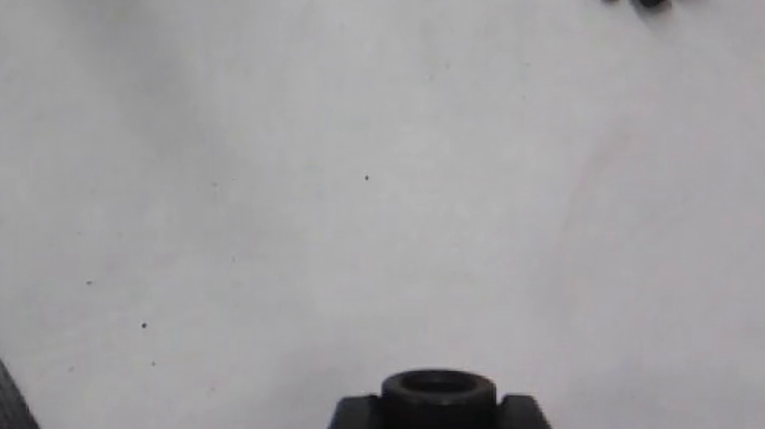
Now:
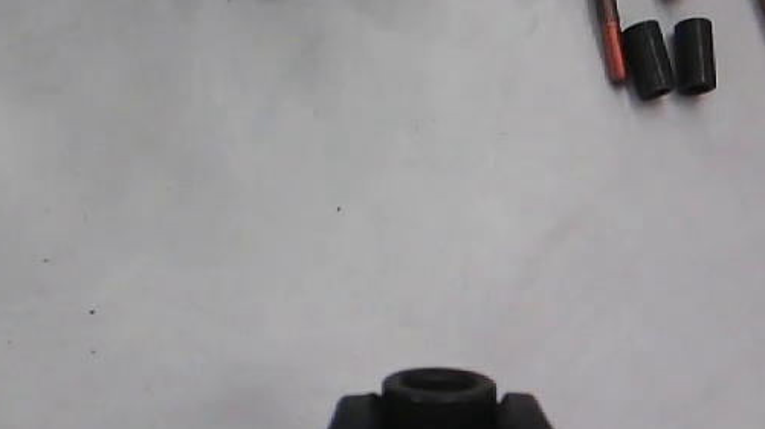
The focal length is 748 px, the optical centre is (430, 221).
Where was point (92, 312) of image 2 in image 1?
[144, 325]
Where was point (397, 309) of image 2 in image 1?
[446, 269]
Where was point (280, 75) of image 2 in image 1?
[281, 52]
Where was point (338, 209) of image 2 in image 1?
[366, 179]
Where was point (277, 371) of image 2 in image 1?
[336, 353]
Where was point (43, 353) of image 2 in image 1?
[106, 375]
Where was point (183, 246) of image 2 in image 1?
[220, 246]
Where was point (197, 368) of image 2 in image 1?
[257, 363]
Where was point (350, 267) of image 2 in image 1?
[390, 236]
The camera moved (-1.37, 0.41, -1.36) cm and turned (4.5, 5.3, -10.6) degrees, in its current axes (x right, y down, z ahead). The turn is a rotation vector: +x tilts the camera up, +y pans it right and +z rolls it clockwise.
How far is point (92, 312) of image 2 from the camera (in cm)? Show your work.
Same point in image 1: (144, 325)
Lens distortion: small
With the camera's turn undone = (144, 325) rotated by (-4.5, -5.3, 10.6) degrees = (37, 327)
Shift in x = 37 - 92 = -55 px
Pixels from centre = 37 - 430 = -393 px
Depth = (focal length * move right - pixels from centre * move ahead) / shift = (748 * (-1.37) - (-393) * (-1.36)) / (-55) = (-1024.76 - 534.48) / (-55) = -1559.24 / (-55) = 28.3 cm
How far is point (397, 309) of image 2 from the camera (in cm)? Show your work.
Same point in image 1: (446, 269)
Lens distortion: small
With the camera's turn undone = (446, 269) rotated by (-4.5, -5.3, 10.6) degrees = (362, 324)
Shift in x = 362 - 397 = -35 px
Pixels from centre = 362 - 430 = -68 px
Depth = (focal length * move right - pixels from centre * move ahead) / shift = (748 * (-1.37) - (-68) * (-1.36)) / (-35) = (-1024.76 - 92.48) / (-35) = -1117.24 / (-35) = 31.9 cm
